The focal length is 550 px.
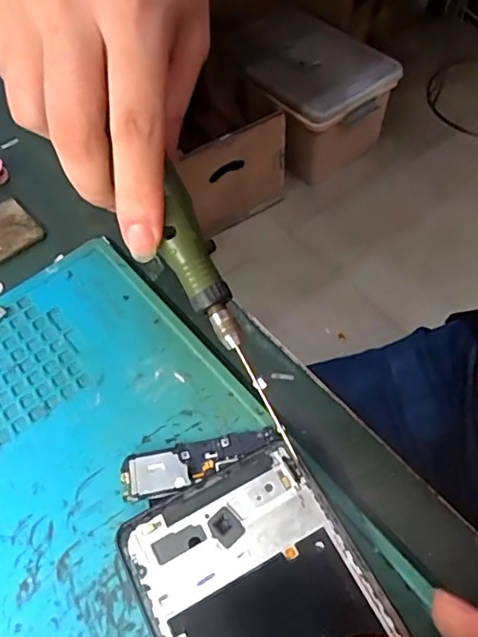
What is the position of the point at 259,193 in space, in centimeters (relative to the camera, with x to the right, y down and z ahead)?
(4.8, -29.4, 129.8)

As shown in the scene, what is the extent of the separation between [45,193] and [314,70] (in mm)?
1091

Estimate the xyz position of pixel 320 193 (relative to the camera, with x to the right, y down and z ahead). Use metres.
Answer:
(0.199, -0.302, 1.339)

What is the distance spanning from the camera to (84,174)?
8.60 inches

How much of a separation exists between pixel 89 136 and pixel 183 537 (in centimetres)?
15.2

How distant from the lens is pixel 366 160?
138.3cm

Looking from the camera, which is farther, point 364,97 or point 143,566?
point 364,97

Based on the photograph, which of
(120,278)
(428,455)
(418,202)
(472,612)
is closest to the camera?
(472,612)

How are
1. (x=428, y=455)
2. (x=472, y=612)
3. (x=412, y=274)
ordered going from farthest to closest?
(x=412, y=274)
(x=428, y=455)
(x=472, y=612)

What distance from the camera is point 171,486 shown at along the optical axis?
211 mm

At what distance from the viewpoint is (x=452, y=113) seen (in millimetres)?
1460

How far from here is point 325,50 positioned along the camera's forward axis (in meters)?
1.277

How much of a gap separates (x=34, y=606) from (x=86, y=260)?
0.516ft

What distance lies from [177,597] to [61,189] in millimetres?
220

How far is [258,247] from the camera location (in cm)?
125.2

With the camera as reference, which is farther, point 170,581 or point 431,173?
point 431,173

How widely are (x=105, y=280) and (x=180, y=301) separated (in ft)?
0.134

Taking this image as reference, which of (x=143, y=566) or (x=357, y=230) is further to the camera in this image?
(x=357, y=230)

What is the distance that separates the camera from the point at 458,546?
7.96 inches

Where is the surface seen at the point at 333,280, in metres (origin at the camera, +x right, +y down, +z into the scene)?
(0.205, -0.082, 1.187)

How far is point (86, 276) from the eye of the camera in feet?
0.902

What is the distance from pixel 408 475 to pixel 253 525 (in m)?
0.067

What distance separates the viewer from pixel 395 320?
115.5 centimetres
